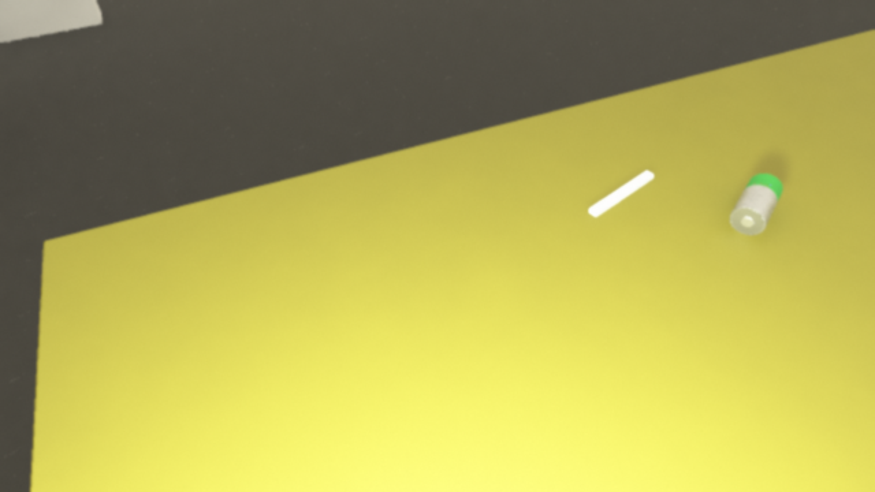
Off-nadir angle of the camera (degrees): 44
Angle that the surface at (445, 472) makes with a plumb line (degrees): 90
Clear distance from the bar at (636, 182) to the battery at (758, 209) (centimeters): 8.9
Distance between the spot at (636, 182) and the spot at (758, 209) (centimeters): 12.4
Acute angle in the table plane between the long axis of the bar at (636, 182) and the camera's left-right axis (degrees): 39
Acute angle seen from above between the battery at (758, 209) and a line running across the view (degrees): 55
